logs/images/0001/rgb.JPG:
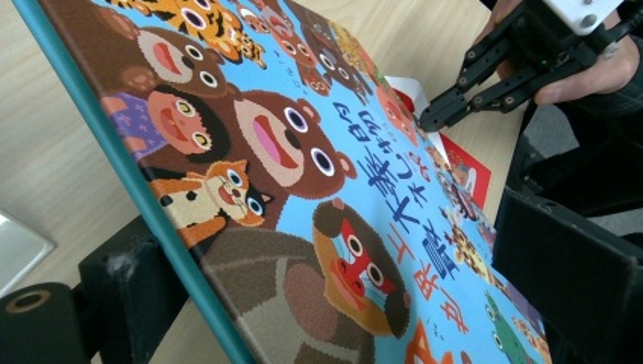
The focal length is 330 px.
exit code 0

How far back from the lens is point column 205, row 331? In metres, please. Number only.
0.197
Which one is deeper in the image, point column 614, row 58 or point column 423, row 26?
point column 423, row 26
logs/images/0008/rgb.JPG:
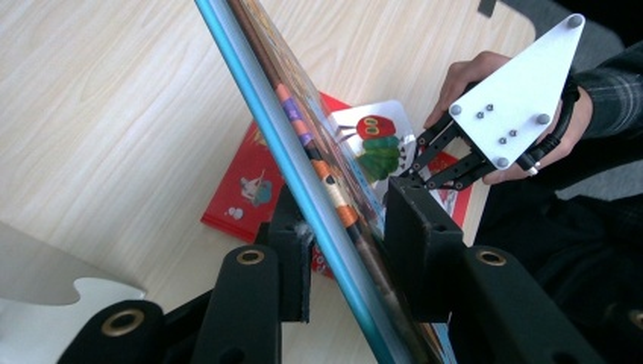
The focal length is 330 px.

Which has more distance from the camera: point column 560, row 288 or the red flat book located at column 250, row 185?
point column 560, row 288
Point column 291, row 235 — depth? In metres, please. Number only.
0.077
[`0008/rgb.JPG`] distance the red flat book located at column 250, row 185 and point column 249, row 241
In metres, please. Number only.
0.052
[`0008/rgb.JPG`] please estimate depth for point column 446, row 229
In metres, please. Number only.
0.076
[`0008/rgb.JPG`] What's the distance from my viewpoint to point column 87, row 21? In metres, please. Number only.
0.330
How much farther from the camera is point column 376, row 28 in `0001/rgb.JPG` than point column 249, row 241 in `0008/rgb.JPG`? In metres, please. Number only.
0.052
